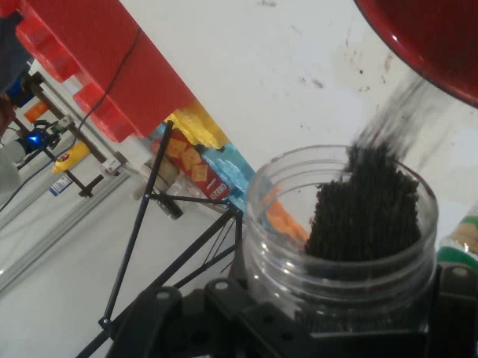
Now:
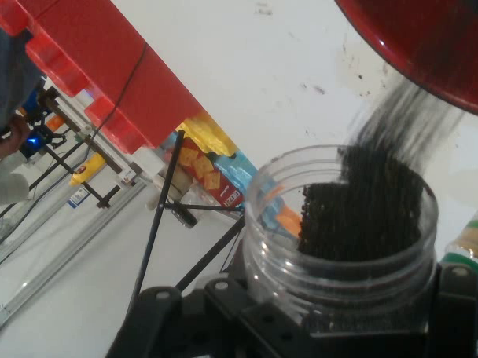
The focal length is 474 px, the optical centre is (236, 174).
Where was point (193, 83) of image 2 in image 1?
[188, 73]
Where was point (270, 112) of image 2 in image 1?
[265, 105]
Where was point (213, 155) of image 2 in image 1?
[201, 147]
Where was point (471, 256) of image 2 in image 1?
[465, 250]
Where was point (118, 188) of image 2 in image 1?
[101, 177]
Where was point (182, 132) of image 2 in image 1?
[171, 123]
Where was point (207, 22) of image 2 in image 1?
[207, 11]
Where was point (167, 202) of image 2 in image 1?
[153, 192]
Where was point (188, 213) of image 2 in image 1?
[173, 205]
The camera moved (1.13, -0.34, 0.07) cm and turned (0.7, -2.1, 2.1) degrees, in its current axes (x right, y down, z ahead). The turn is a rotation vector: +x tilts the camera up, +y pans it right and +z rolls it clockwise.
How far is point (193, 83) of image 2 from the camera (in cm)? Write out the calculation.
Same point in image 1: (188, 73)
Lens distortion: small
Without the rotation = (188, 73) rotated by (-0.7, 2.1, -2.1) degrees = (202, 81)
Parallax in x = 202 - 193 = 9 px, too small to triangulate
Depth ~ 61.5 cm
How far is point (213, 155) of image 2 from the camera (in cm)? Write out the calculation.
Same point in image 1: (201, 147)
Lens distortion: small
Without the rotation = (201, 147) rotated by (-0.7, 2.1, -2.1) degrees = (218, 154)
Parallax in x = 218 - 213 = 5 px, too small to triangulate
Depth ~ 114.0 cm
